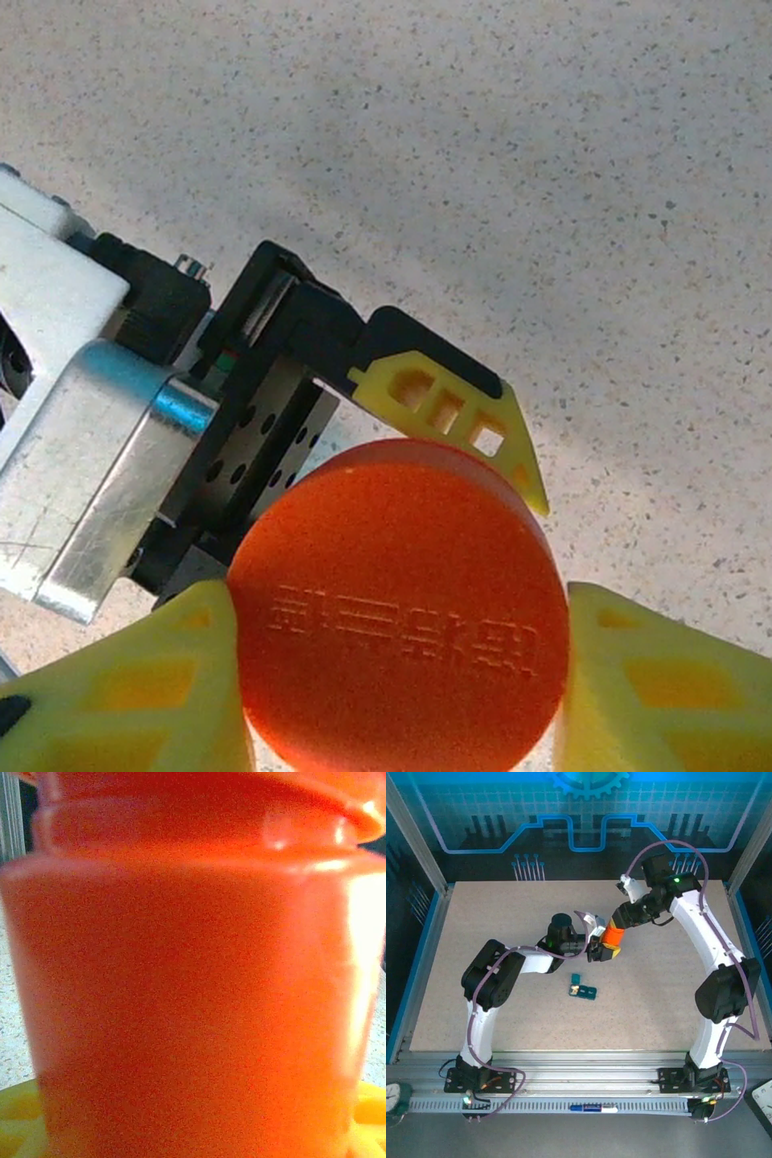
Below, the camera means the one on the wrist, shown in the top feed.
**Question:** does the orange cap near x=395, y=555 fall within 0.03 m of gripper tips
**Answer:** yes

